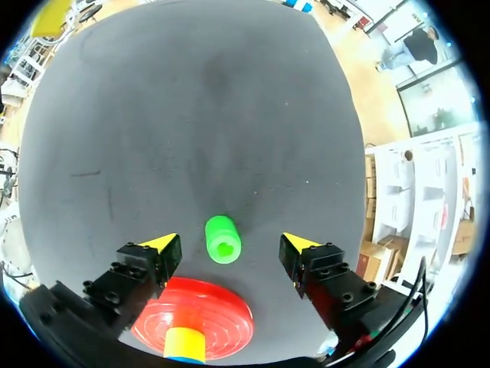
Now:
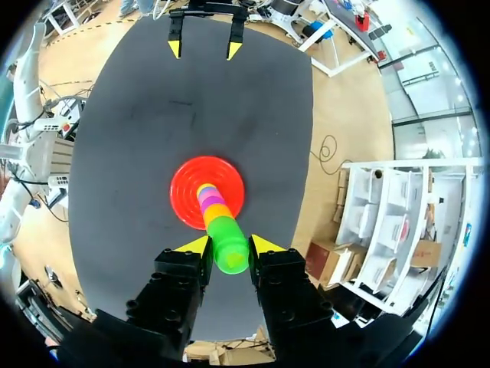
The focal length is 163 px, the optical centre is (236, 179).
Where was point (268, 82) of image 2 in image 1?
[251, 61]
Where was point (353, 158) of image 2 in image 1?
[373, 139]
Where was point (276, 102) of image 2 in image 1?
[283, 101]
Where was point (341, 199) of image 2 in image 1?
[371, 191]
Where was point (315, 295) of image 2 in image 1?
on the gripper
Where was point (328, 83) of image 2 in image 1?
hidden
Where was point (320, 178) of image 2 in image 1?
hidden
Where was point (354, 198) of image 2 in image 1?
[385, 188]
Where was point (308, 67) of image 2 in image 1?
[316, 27]
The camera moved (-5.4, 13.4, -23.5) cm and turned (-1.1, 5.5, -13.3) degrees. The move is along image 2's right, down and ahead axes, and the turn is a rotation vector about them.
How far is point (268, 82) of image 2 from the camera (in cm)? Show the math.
In image 1: (251, 61)
Lens distortion: too large to triangulate
Depth by eye ≈ 39.1 cm
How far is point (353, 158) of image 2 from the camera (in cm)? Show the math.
In image 1: (373, 139)
Lens distortion: too large to triangulate
Depth by eye ≈ 141.9 cm
